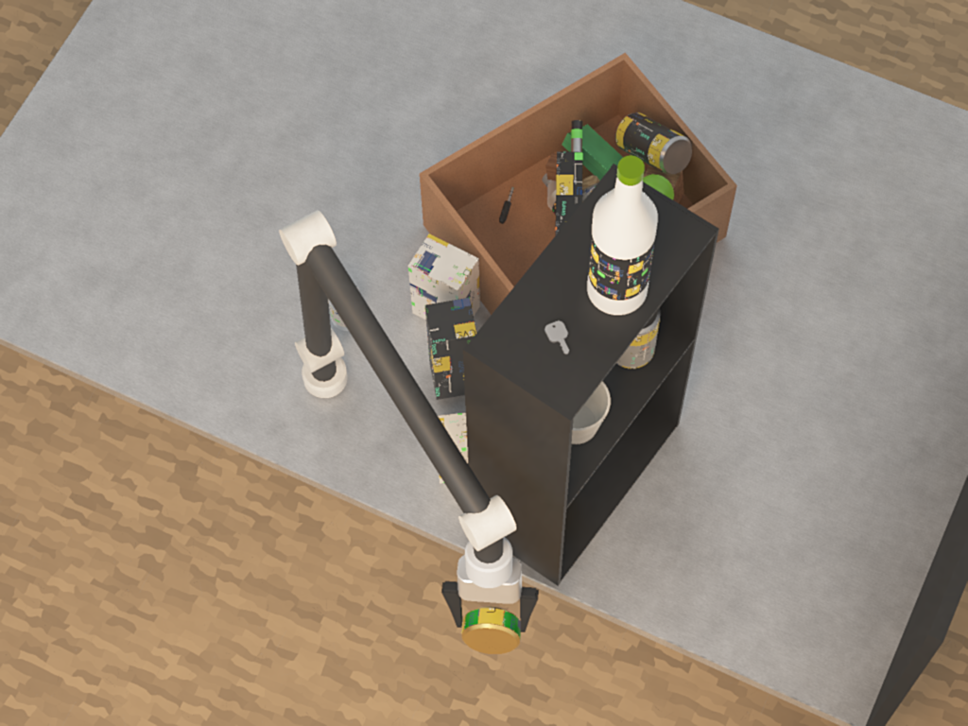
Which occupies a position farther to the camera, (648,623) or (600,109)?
(600,109)

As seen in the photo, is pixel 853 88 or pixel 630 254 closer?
pixel 630 254

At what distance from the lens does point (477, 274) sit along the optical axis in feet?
10.187

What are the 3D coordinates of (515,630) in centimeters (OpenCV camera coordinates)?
(4.5, 38.4, 284.2)

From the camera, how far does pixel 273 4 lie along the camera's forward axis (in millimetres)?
3465

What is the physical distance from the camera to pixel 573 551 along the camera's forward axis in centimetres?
303.2

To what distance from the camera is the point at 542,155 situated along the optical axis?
10.866ft

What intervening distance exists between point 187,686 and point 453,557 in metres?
0.538

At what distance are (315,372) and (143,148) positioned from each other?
546 millimetres

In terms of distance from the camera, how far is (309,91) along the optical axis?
133.46 inches

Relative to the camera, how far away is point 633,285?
2.422 meters

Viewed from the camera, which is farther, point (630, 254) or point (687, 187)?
point (687, 187)

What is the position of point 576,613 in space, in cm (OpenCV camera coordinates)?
(16.9, 46.0, 363.7)

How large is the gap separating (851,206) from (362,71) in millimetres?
861

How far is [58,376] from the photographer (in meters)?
3.846

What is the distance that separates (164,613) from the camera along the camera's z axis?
364.5cm

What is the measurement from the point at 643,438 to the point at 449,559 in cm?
69.9
